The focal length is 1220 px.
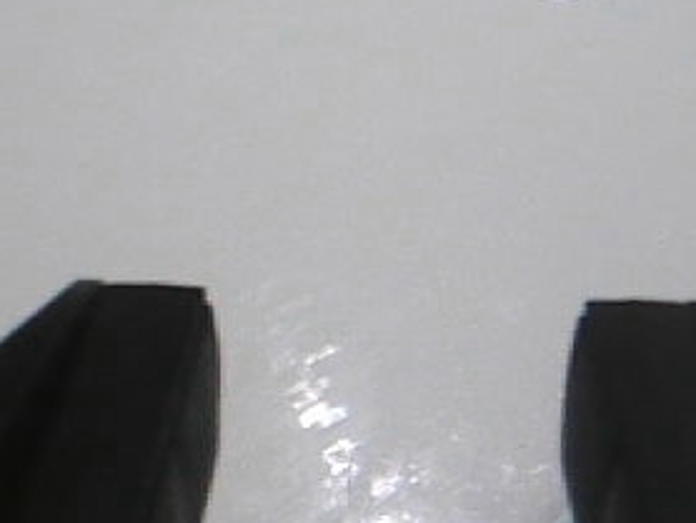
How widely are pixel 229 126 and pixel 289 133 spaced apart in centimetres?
2.9

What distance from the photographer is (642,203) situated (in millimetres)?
477

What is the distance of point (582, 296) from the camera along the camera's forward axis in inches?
17.80

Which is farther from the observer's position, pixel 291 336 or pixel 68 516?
pixel 291 336

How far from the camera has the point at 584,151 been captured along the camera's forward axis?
19.77 inches

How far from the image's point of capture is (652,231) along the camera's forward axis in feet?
1.533

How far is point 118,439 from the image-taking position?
95 millimetres

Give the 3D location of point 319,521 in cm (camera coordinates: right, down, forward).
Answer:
(-0.9, 8.2, 41.1)

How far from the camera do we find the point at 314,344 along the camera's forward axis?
45.9cm

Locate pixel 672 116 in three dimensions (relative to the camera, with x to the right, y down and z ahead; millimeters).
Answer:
(136, -60, 507)

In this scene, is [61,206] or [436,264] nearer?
[436,264]

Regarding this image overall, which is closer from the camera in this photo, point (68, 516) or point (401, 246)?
point (68, 516)

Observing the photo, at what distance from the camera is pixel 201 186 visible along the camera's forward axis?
1.716 feet

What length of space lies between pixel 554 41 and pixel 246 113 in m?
0.144

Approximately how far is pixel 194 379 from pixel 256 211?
0.406 meters

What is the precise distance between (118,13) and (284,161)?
152 mm

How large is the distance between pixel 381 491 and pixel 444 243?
108 mm

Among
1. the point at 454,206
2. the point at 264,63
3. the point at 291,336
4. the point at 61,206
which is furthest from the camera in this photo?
the point at 264,63

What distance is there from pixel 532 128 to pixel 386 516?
18.6 centimetres

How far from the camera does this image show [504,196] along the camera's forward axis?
1.615ft

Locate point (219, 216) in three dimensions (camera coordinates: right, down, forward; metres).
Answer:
(-0.053, -0.019, 0.510)

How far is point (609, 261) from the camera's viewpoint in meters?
0.462

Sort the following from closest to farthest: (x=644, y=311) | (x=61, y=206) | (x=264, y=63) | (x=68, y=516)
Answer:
(x=68, y=516), (x=644, y=311), (x=61, y=206), (x=264, y=63)
